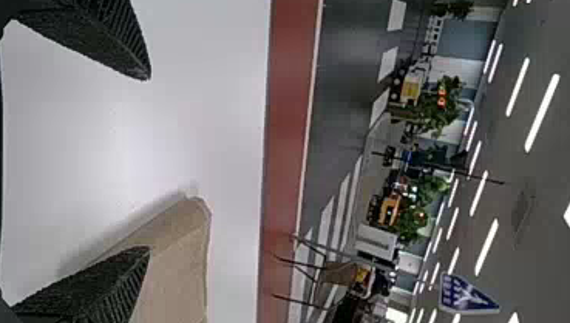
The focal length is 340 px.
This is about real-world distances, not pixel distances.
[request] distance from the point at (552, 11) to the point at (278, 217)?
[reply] That's roughly 7.07 m.
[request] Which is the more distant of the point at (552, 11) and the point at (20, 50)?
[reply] The point at (552, 11) is deeper.
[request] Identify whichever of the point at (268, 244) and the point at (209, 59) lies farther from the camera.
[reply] The point at (268, 244) sits farther back.
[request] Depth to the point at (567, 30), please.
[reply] Depth: 5.38 m.
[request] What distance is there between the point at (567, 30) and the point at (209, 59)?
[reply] About 7.10 m, straight-line.
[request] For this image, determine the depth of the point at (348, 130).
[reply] Close to 5.25 m.
